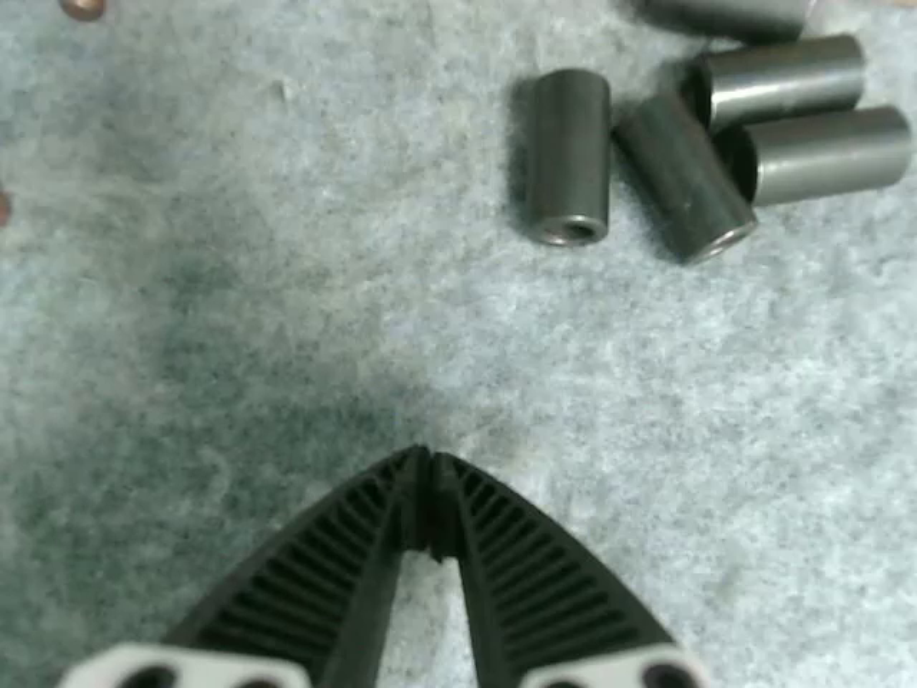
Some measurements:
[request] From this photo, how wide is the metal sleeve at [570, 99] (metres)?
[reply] 0.017m
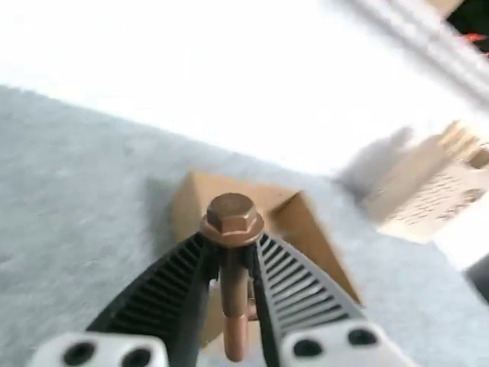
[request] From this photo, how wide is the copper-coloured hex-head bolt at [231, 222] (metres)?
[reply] 0.019m
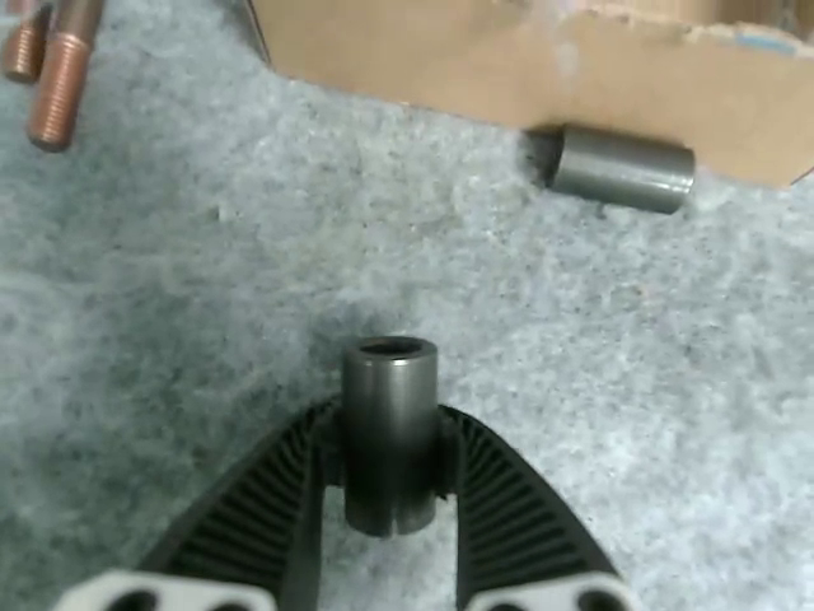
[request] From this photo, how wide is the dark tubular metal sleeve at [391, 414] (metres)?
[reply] 0.019m
